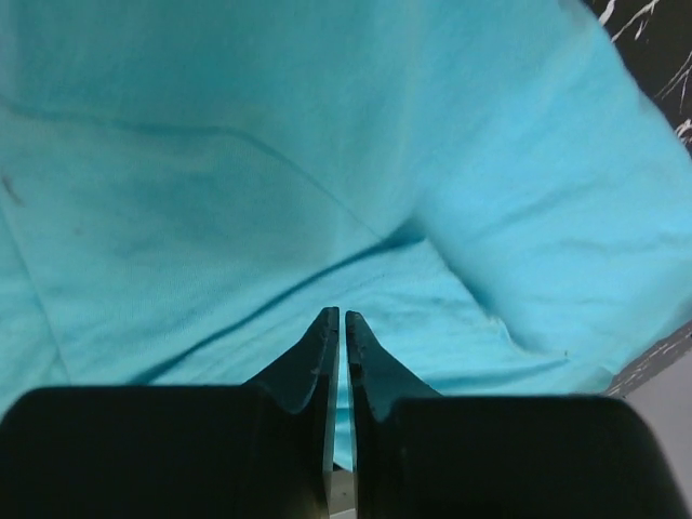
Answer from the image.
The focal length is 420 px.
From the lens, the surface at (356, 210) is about 5.8 inches away.
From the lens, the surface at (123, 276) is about 5.1 inches away.
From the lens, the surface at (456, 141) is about 5.9 inches away.
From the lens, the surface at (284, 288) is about 6.3 inches away.
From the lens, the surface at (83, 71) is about 3.6 inches away.
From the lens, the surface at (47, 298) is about 4.9 inches away.
